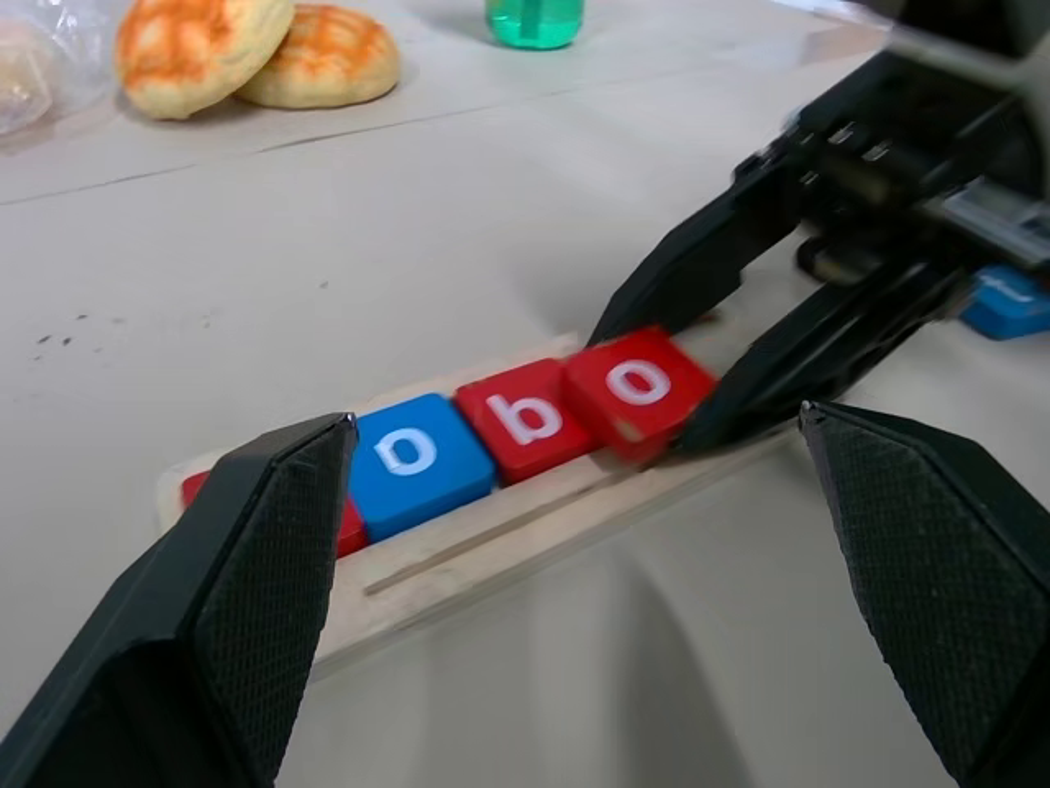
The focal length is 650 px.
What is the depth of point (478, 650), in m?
0.124
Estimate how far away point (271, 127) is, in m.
0.306
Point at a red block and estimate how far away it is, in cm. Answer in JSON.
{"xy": [515, 411], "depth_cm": 16.0}
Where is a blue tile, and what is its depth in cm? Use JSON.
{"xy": [420, 463], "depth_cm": 14.8}
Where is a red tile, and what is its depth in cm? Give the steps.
Position in the image: (355, 540)
Edges: (351, 501), (351, 552)
Span in pixels = 552 - 501 = 51 px
Actual span ≈ 1.1 cm
Distance = focal length × actual span / span in pixels = 650 × 1.1 / 51 = 14.0 cm
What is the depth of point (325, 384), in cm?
17.8
